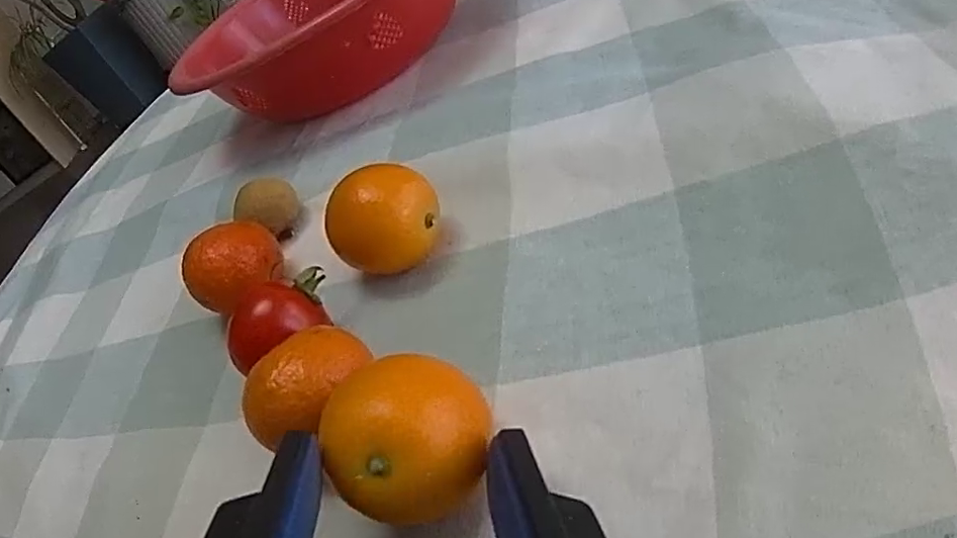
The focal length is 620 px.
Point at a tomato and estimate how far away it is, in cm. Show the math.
Location: (273, 311)
Opposite edges: (228, 342), (315, 290)
Size in the image = sqrt((315 - 228)**2 + (342 - 290)**2) = 101 px
Real size ~ 3.2 cm
Distance = focal length * real size / size in the image = 620 * 3.2 / 101 = 19.6 cm
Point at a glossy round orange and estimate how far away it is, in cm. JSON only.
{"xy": [407, 430], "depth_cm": 11.5}
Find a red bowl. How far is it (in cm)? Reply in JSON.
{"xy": [362, 6], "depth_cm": 24.7}
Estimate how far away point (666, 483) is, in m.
0.117
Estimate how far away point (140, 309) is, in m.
0.287
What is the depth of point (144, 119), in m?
0.537
